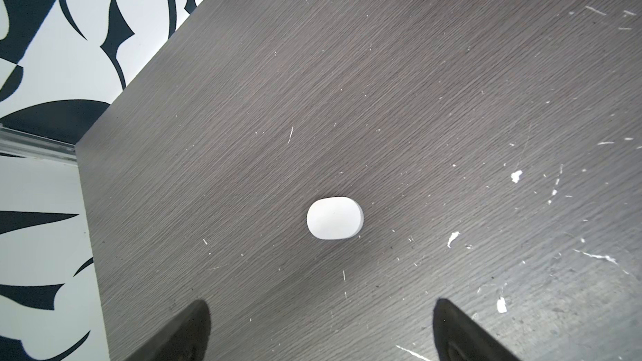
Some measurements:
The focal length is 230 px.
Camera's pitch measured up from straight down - 24 degrees
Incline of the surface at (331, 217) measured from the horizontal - 0 degrees
